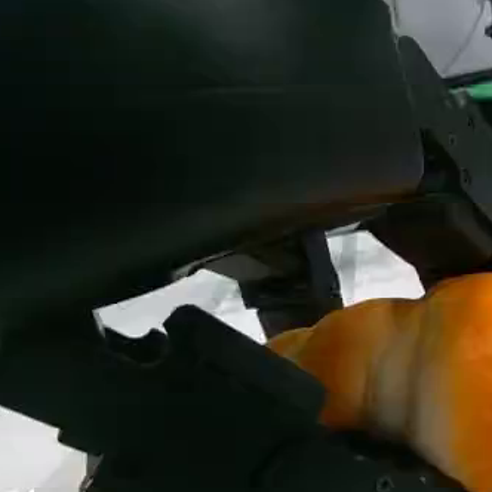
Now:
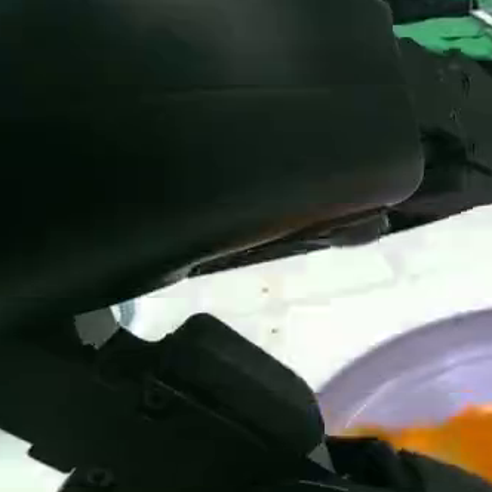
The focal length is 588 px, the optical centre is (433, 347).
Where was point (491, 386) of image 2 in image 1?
out of view
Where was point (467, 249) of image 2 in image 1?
out of view
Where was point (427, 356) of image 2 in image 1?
out of view
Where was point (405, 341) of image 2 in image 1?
out of view
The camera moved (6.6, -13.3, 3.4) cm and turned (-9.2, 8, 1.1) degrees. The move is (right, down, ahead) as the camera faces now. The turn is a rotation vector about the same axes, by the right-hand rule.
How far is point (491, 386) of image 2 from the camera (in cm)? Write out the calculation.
In image 1: out of view, so can't triangulate
Depth by eye ≈ 27.2 cm
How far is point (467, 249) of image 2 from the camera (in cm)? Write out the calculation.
In image 1: out of view, so can't triangulate
Depth by eye ≈ 43.7 cm
